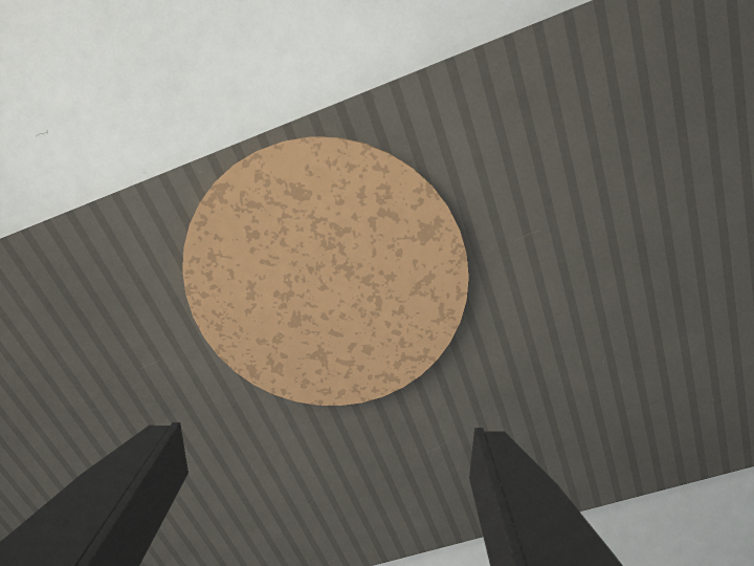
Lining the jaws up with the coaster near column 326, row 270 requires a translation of 9 mm left and 13 mm up.
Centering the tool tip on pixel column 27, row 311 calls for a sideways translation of 125 mm left.
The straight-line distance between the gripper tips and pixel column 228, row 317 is 91 mm.
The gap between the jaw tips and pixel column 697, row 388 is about 168 mm.
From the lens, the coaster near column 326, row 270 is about 167 mm away.
